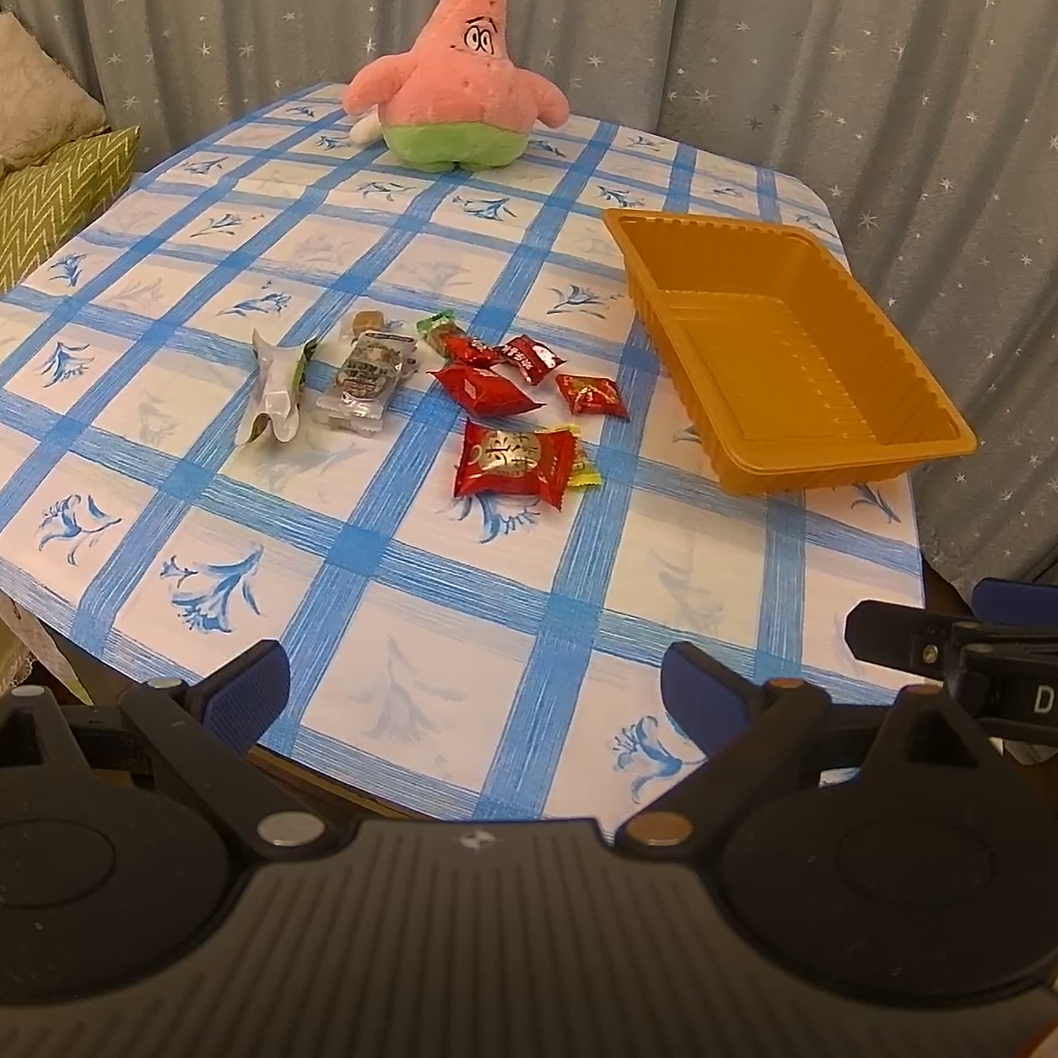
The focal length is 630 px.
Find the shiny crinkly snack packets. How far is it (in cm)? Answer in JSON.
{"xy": [493, 401], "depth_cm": 37.4}
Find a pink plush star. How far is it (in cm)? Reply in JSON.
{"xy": [460, 89], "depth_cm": 53.1}
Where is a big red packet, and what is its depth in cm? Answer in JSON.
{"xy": [515, 468], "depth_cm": 34.5}
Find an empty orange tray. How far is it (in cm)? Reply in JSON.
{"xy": [831, 460], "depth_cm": 31.6}
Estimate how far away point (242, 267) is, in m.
0.498
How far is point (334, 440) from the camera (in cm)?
38.2
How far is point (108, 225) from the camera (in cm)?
54.5
